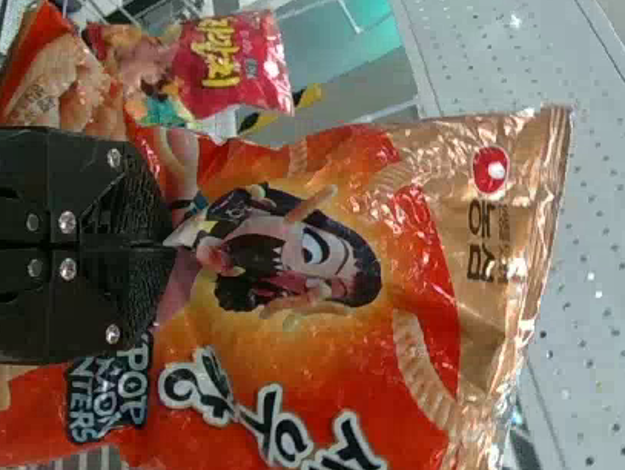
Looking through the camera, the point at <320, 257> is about 17.4 centimetres away.
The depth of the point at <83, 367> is 20.1 centimetres.
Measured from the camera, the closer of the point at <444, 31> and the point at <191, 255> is the point at <191, 255>.
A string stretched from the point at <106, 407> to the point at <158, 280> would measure 5.4 centimetres.
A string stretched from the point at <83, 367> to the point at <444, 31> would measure 55.6 centimetres.
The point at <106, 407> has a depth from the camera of 20.3 centimetres.
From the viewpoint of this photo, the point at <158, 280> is 17.9 centimetres away.
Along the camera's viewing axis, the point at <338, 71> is 227.1 centimetres out.
